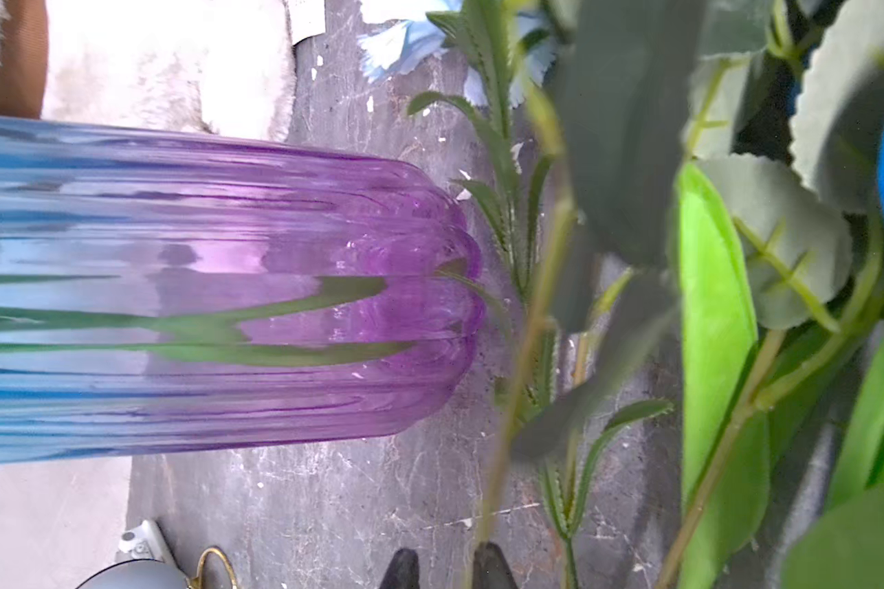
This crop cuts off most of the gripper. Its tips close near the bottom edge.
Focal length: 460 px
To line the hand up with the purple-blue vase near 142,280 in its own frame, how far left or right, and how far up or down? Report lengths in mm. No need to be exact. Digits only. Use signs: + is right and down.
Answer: (-71, -46)
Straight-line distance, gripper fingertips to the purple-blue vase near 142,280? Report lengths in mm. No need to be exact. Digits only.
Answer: 93
